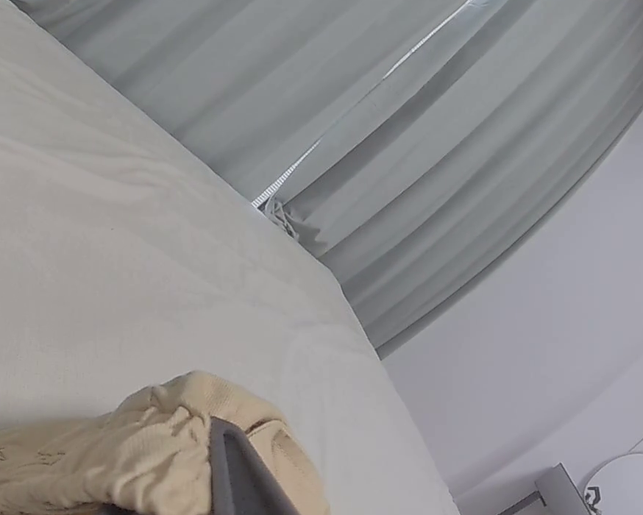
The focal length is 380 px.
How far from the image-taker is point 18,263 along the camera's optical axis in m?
0.260

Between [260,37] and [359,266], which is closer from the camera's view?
[260,37]

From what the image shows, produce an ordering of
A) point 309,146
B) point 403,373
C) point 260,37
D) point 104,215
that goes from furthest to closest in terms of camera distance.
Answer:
point 403,373, point 309,146, point 260,37, point 104,215

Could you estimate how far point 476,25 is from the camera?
1.270m

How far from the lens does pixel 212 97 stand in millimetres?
1082

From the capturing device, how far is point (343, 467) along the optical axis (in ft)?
1.873

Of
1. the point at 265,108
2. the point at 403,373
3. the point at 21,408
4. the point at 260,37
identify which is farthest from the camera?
the point at 403,373

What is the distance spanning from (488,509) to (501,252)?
4.924 ft

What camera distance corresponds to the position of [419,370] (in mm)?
2195

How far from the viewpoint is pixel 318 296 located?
1.237 metres

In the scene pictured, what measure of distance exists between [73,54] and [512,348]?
7.626 ft

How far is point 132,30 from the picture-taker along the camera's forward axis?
2.796 ft

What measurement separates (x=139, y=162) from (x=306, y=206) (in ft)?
2.831

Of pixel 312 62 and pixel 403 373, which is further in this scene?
pixel 403 373

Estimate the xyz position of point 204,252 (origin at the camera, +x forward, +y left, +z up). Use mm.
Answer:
(659, 204, 7)

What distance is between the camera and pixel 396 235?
70.98 inches

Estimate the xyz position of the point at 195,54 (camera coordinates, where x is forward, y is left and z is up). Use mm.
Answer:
(976, 336, 593)

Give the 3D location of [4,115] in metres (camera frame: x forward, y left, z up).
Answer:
(0.354, 0.396, 0.186)

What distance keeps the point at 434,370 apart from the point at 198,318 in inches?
76.16

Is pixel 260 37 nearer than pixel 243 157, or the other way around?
pixel 260 37

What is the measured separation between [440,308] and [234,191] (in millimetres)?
1484

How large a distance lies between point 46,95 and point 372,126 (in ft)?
3.597

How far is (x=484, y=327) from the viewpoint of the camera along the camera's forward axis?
2.124 meters
